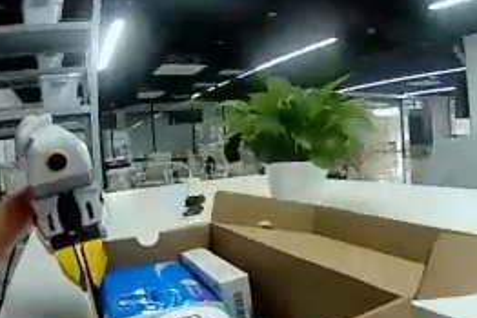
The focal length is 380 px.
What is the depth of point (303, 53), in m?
5.055
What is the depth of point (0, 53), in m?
1.907
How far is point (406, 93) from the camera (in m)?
5.072
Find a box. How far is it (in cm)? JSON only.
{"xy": [341, 277], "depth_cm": 24.0}
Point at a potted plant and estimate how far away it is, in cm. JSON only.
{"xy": [304, 131], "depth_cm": 86.5}
